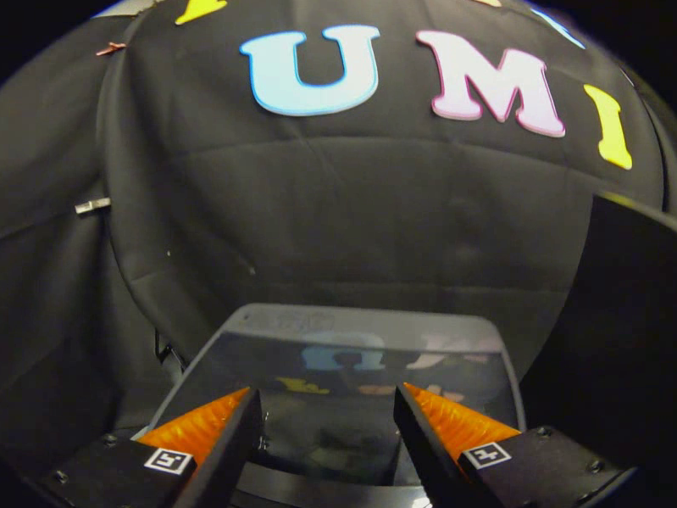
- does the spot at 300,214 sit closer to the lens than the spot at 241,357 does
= no
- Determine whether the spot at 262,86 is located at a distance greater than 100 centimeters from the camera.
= no
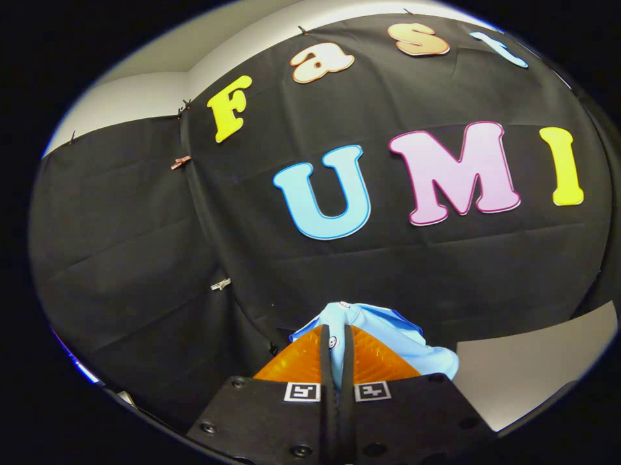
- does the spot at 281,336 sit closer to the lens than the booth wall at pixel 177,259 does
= no
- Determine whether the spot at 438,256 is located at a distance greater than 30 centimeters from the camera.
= yes
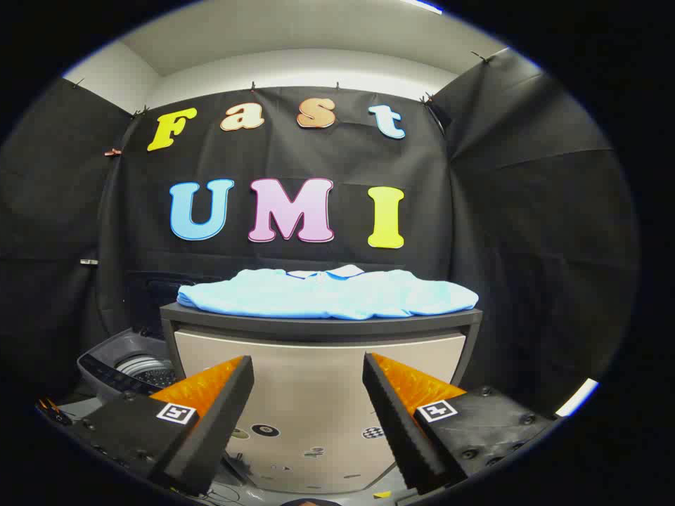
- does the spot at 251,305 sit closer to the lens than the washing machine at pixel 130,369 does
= yes
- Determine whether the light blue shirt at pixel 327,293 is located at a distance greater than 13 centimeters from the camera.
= yes
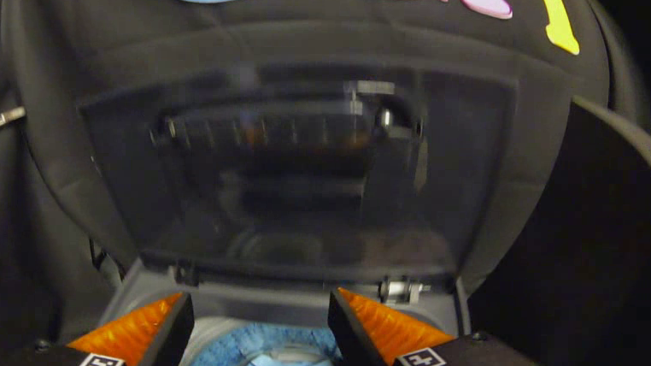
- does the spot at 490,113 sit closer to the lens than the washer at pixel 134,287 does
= yes
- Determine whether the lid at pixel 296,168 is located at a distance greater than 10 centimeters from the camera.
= yes
